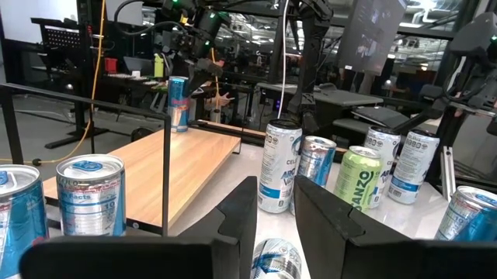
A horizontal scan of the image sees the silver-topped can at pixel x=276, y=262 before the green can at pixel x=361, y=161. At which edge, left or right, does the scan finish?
right
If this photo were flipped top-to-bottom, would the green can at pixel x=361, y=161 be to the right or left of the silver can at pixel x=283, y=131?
right
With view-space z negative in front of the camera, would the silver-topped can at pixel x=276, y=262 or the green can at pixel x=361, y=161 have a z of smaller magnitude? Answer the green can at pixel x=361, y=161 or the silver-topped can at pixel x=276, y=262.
the silver-topped can
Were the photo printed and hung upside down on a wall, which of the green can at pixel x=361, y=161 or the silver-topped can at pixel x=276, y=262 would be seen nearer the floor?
the green can
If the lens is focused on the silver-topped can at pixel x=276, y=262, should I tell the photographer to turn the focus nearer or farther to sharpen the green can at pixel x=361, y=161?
farther
